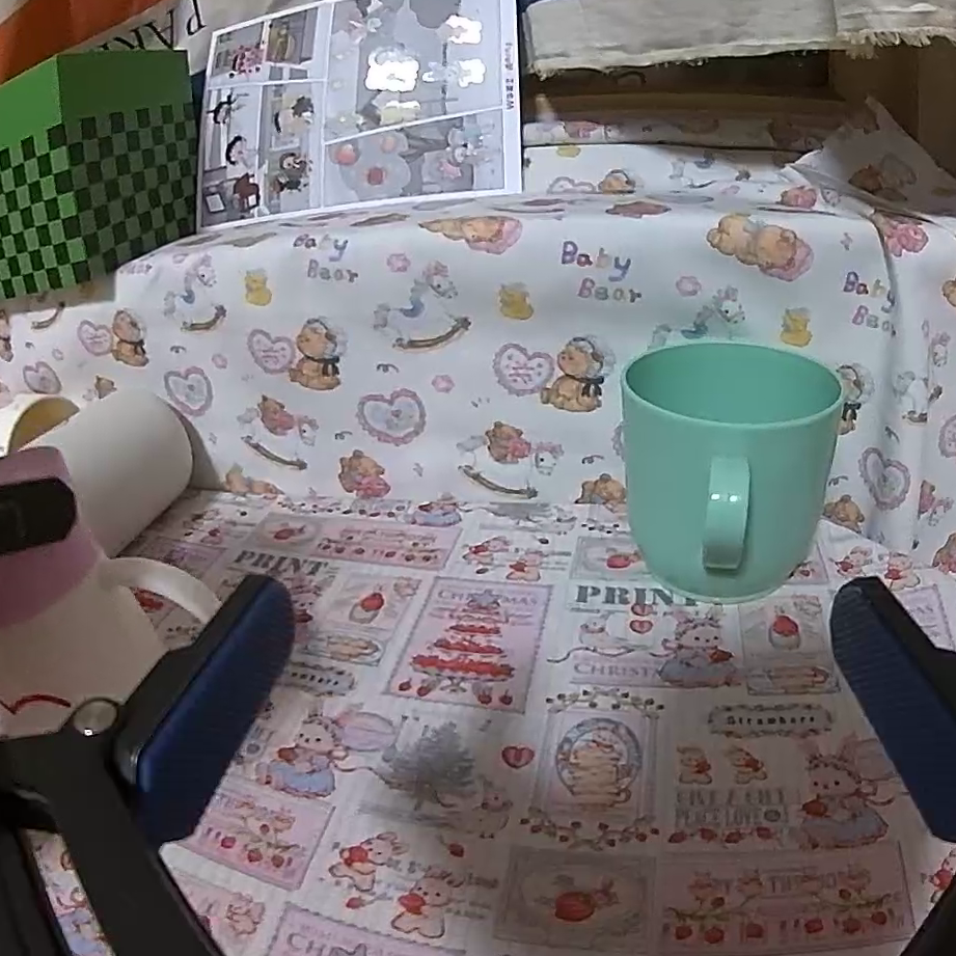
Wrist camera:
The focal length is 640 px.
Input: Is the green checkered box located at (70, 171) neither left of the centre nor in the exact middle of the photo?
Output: no
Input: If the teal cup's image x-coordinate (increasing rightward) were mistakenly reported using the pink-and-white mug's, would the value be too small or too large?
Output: too small
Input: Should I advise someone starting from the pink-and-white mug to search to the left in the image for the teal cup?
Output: no
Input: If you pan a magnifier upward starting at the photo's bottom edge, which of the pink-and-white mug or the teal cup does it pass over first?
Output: the pink-and-white mug
